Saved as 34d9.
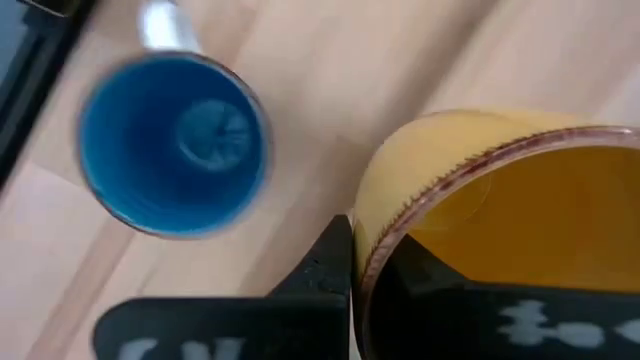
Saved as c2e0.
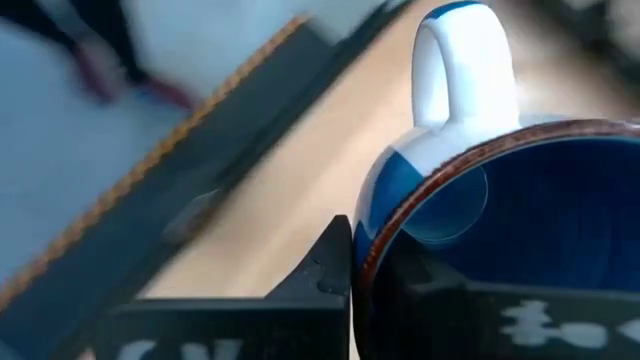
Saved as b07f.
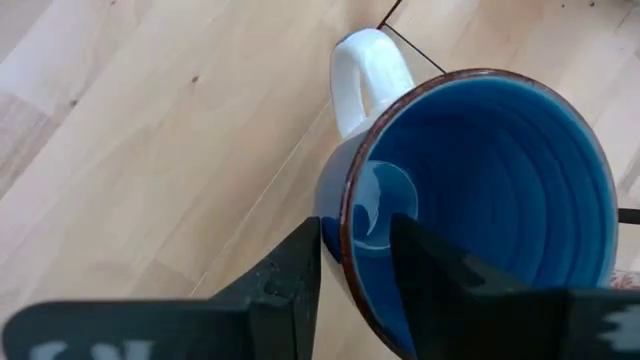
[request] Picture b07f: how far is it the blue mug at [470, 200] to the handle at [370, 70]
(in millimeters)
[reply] 78 mm
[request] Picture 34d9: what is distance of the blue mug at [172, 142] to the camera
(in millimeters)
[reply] 226 mm
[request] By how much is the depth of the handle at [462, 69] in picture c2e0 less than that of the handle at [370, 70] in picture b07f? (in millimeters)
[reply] 27 mm
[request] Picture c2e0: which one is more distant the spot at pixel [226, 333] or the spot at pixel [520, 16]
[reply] The spot at pixel [520, 16]
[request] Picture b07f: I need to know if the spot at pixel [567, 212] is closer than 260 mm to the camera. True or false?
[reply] True
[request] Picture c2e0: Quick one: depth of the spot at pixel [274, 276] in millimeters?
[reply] 279 mm
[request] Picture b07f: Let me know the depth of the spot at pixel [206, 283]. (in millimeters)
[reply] 213 mm
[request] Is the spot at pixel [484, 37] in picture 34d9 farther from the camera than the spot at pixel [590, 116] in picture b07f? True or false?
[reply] False
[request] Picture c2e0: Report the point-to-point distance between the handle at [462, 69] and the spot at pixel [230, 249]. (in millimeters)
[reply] 242 mm
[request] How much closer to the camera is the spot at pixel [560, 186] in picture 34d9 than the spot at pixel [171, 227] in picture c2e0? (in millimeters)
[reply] 145 mm
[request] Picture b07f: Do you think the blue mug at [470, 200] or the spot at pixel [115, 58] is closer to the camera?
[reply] The blue mug at [470, 200]
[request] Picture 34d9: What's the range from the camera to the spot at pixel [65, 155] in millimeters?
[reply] 236 mm
